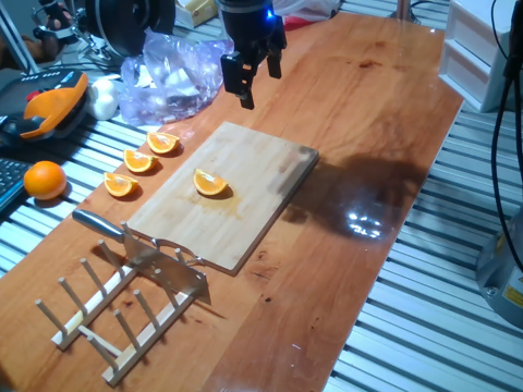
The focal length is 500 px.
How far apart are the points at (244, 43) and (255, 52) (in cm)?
3.0
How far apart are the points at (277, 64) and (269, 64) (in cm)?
1.6
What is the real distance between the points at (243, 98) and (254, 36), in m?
0.103
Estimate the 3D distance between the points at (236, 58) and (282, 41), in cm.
12.8
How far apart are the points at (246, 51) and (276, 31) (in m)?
0.088
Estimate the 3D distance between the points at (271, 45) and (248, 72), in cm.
6.2
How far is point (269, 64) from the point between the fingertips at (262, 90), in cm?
4.9
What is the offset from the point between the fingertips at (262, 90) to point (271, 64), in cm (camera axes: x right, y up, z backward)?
1.6, 4.6, -0.8
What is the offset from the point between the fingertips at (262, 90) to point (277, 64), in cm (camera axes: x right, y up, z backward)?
2.5, 4.4, -0.2
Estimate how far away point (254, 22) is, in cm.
70.9
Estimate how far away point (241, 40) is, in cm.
73.0
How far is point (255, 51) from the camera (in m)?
0.757
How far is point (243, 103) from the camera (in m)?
0.799
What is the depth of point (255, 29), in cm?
71.8
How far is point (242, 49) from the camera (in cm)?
73.9
